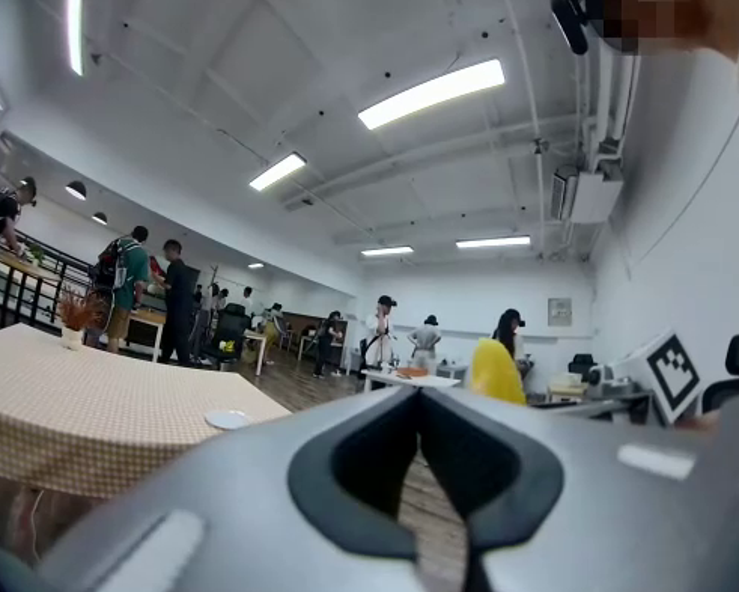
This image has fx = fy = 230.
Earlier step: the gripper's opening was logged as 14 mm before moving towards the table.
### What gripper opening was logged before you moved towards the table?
The logged gripper opening was 14 mm.

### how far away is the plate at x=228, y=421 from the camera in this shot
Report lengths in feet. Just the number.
2.2

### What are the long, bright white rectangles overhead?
Ceiling lights

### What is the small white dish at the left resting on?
A table with a checked tablecloth

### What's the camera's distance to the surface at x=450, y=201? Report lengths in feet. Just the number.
10.8

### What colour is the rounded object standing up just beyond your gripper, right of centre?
It is yellow.

